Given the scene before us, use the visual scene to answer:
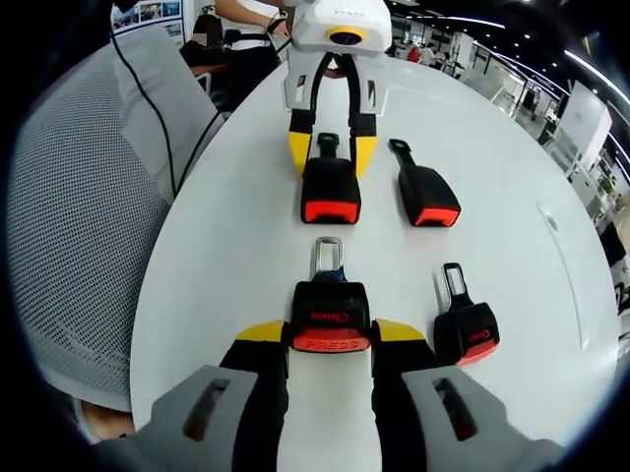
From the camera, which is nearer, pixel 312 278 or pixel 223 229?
pixel 312 278

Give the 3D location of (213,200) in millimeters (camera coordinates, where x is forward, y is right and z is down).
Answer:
(201, -118, -37)

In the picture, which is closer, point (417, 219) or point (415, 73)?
point (417, 219)

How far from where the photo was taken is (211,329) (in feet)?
0.418

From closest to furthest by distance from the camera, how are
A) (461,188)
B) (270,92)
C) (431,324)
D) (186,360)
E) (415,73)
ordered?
(186,360)
(431,324)
(461,188)
(270,92)
(415,73)

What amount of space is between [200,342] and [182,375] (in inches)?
1.31

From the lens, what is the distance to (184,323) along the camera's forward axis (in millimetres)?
127

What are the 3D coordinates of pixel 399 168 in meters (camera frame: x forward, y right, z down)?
(0.247, 0.098, -0.084)

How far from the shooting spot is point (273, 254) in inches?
6.64

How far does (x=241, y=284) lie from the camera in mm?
151

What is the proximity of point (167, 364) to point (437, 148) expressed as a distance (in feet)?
1.445

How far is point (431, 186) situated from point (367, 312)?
0.464 ft

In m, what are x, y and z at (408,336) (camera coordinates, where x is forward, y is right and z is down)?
(0.084, 0.040, 0.048)

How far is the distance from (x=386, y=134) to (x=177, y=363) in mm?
388

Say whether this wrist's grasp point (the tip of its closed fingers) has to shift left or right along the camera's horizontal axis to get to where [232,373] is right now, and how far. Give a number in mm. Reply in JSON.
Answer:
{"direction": "left", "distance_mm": 37}

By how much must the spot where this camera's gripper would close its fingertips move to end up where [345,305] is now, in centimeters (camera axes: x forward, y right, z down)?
(-0.5, 0.9, -1.9)

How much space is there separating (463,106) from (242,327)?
0.820 m

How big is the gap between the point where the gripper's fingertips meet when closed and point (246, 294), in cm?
6.7

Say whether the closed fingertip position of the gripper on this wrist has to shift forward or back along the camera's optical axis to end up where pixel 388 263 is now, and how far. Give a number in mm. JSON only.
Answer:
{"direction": "forward", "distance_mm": 43}

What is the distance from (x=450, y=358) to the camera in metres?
0.107

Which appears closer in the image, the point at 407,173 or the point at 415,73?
the point at 407,173

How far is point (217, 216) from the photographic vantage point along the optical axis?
188 mm

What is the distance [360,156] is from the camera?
0.631 ft

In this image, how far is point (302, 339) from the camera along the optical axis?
0.358 feet

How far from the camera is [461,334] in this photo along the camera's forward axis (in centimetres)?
10.8

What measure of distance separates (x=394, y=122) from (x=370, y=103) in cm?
20.9

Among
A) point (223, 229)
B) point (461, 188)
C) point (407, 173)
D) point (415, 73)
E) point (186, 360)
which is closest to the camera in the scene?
point (186, 360)
